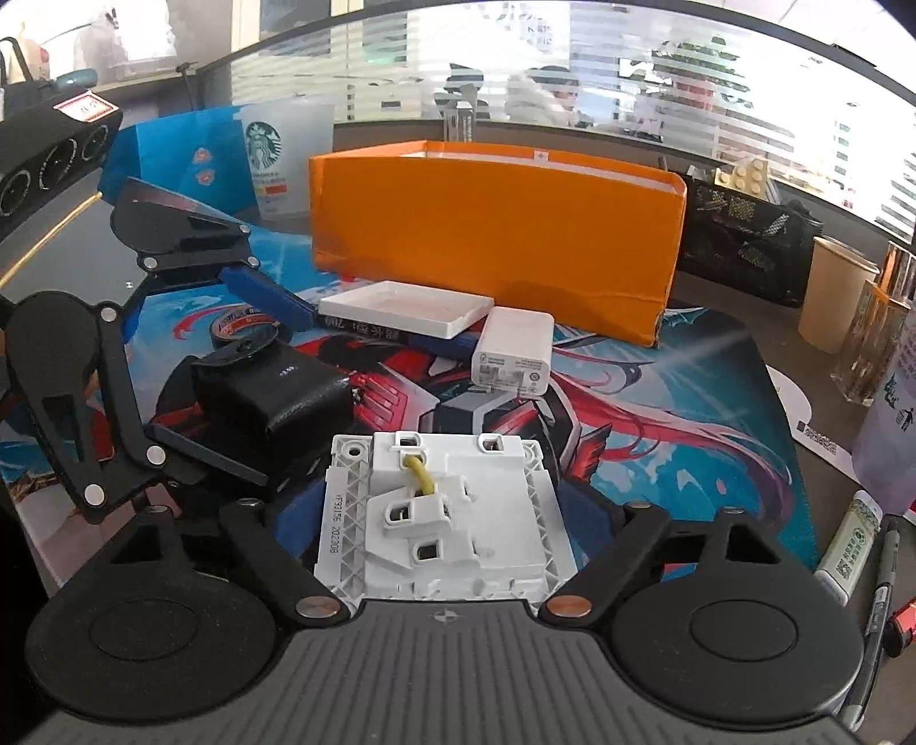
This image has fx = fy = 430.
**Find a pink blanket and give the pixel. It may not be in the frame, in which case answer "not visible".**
not visible

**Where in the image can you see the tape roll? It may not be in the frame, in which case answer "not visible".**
(240, 323)

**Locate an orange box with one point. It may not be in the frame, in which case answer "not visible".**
(498, 224)

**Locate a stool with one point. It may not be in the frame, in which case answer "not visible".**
not visible

